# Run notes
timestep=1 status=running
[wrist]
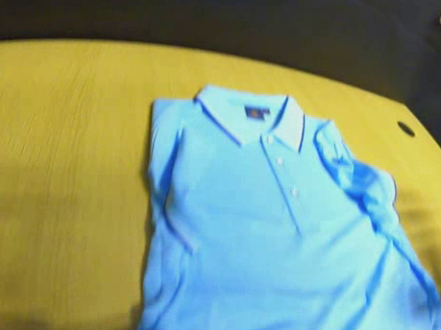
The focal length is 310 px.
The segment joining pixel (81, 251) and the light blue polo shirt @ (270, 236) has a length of 173 millimetres.
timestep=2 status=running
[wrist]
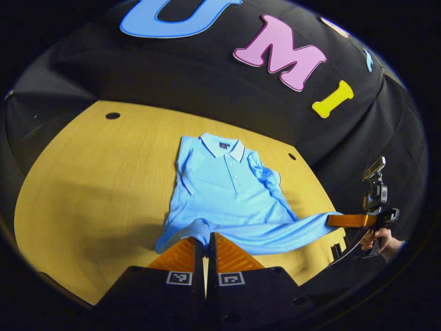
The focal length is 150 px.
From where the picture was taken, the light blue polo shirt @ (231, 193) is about 356 millimetres away.
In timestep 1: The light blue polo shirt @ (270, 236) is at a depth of 288 millimetres.
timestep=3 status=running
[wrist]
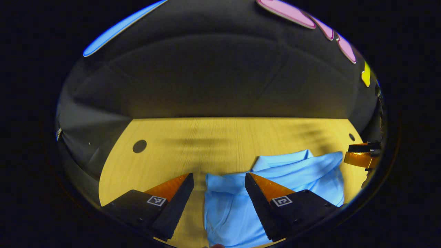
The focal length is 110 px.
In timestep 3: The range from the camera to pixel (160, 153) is 254 millimetres.
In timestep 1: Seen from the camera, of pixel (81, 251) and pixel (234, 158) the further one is pixel (234, 158).
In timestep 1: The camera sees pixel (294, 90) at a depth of 559 millimetres.
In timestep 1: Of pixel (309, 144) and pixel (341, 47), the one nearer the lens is pixel (309, 144).
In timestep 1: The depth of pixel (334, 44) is 554 millimetres.
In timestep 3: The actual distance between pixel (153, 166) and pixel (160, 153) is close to 46 millimetres.
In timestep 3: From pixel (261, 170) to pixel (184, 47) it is 307 millimetres.
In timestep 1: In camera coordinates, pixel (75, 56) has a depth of 429 millimetres.
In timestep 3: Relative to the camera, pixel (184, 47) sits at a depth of 129 millimetres.
